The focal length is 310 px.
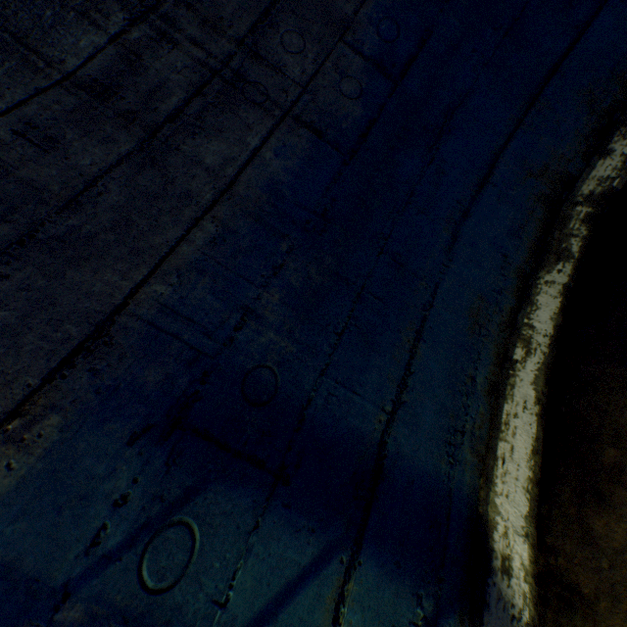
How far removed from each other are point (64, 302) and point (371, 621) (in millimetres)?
1256

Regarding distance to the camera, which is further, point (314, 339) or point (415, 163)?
point (415, 163)

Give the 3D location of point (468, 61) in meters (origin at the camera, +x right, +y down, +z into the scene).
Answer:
(0.78, -1.27, 1.58)

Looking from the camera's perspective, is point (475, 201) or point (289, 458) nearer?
point (289, 458)

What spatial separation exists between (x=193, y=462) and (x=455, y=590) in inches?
36.5

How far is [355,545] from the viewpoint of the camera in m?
0.94

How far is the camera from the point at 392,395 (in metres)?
1.20

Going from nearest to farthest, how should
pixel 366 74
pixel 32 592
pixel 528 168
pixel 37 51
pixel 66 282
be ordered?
pixel 32 592
pixel 66 282
pixel 37 51
pixel 366 74
pixel 528 168

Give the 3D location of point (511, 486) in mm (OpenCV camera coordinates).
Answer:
(748, 652, 1182)

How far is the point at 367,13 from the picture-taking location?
1506 millimetres

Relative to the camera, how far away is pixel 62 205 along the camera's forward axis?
3.30ft

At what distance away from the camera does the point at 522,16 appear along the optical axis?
1.56m

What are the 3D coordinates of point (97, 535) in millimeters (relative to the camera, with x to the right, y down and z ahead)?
(-502, 516, 729)

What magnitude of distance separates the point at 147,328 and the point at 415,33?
183 cm

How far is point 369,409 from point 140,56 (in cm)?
164

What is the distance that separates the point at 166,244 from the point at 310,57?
113 cm

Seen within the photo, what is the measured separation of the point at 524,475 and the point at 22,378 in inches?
65.2

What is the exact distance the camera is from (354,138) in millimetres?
1473

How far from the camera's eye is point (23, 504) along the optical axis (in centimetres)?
70

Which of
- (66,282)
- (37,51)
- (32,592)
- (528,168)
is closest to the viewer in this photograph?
(32,592)

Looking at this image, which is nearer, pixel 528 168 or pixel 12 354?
pixel 12 354

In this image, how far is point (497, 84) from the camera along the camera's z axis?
5.25 ft

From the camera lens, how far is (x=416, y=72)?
156 cm
